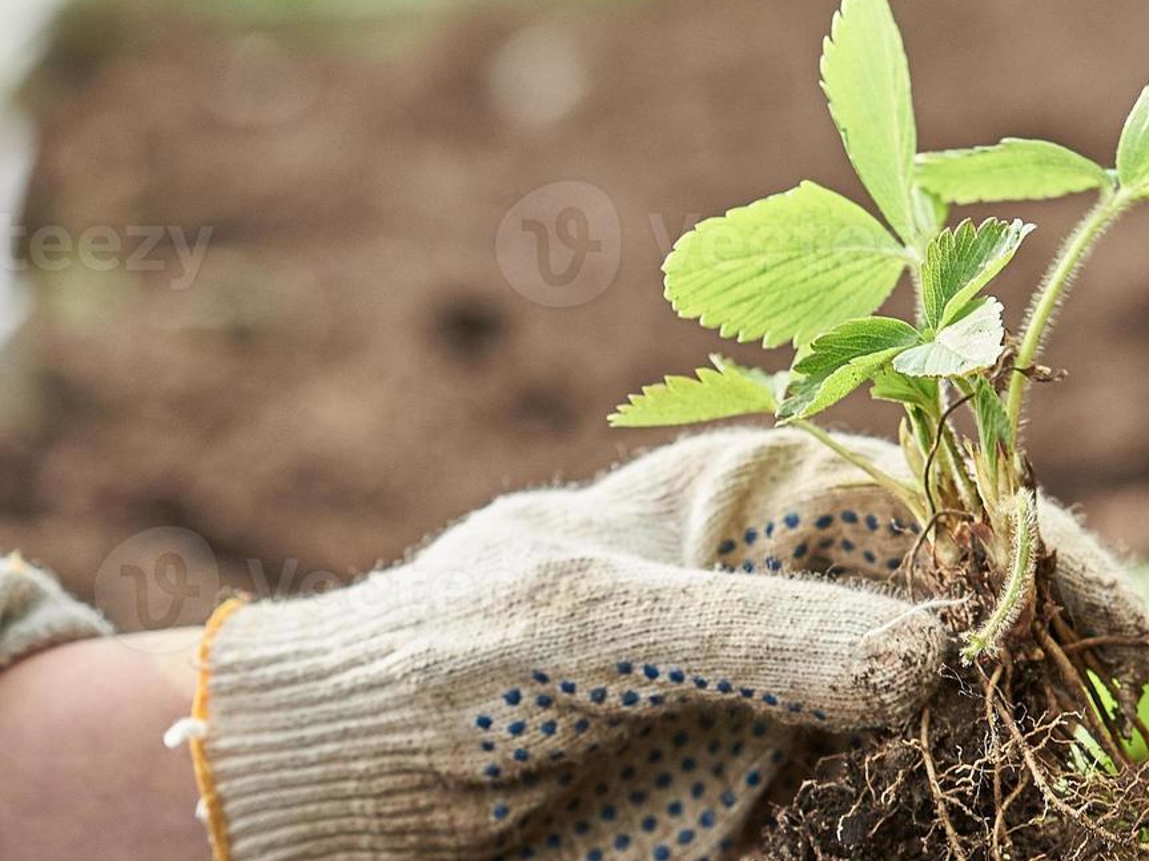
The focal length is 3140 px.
Operator: the camera and the strawberry seedling more than 39 centimeters apart? Answer yes or no.
Robot: yes
Operator: Range to the glove cuff?
Robot: Approximately 71.0 centimeters.
Operator: distance camera the white knit glove located at column 575, row 688
Robot: Maybe 68.8 centimeters.
Operator: Pixel column 459, row 626 is how far from the camera?
Robot: The camera is 69.9 centimeters from pixel column 459, row 626.
Operator: Is pixel column 41, row 689 at less than 52 centimeters from the camera? Answer yes or no.
Robot: no
Operator: How far does the white knit glove located at column 575, row 688 sit from the strawberry seedling located at column 1036, row 715?
Robot: Looks like 10.1 centimeters.
Operator: Depth of pixel column 465, row 771 from the viewer?
Robot: About 70.3 centimeters from the camera.
Operator: How far into the scene is pixel column 227, row 667, counting from the camera?
Robot: Around 71.7 centimeters.
